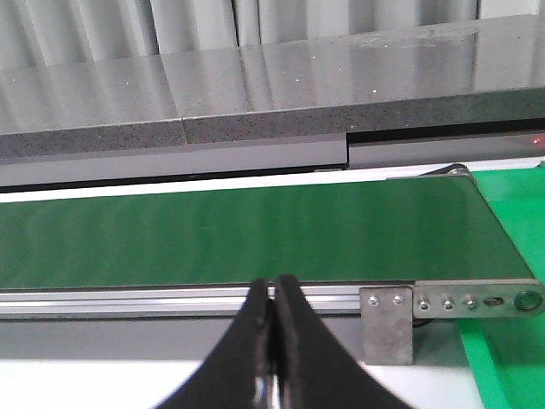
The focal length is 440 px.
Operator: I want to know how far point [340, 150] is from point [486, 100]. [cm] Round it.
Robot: 19 cm
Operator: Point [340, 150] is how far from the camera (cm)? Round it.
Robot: 60 cm
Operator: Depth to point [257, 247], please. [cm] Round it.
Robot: 34 cm
